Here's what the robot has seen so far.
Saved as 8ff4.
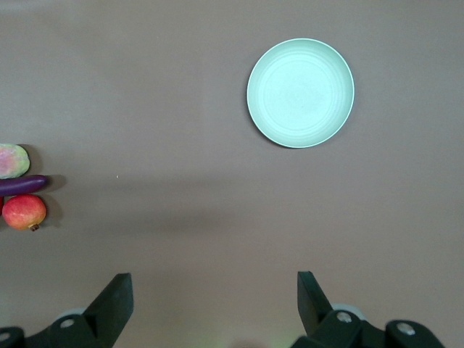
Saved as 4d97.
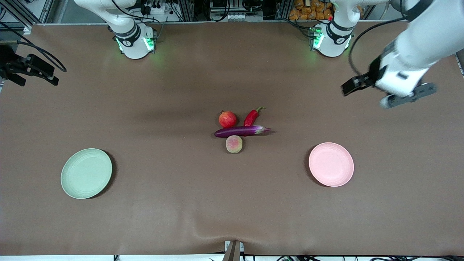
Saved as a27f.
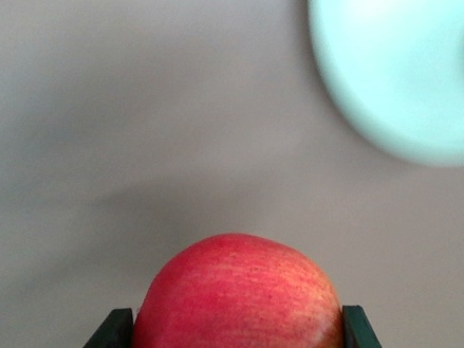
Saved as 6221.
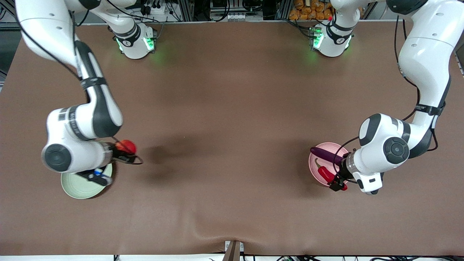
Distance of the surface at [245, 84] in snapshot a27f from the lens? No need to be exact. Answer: 27 cm.
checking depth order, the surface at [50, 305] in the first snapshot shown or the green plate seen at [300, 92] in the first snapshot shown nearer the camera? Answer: The green plate seen at [300, 92] in the first snapshot shown.
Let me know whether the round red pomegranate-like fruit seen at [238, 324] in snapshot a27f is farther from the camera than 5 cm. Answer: Yes.
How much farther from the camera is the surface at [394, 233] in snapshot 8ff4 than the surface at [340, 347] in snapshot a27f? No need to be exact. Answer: 50 cm.
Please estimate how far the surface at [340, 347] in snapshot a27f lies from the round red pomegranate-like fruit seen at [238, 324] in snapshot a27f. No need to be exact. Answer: 4 cm.
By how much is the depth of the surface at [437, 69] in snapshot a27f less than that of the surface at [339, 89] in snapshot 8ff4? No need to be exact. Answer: 33 cm.
